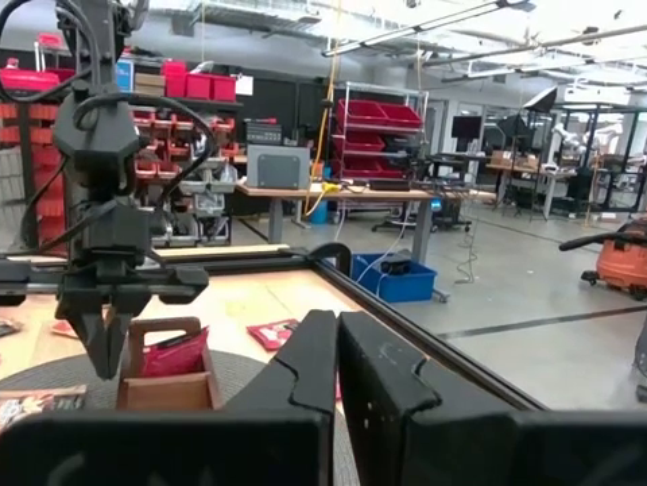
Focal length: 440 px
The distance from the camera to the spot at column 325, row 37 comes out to 5.0 m.
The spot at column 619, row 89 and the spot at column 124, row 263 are 6.4 m apart.
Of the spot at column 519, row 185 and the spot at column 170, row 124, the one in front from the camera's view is the spot at column 170, row 124.
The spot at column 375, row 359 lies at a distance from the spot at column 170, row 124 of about 2.2 m.
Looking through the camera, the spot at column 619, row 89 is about 5.4 m away.
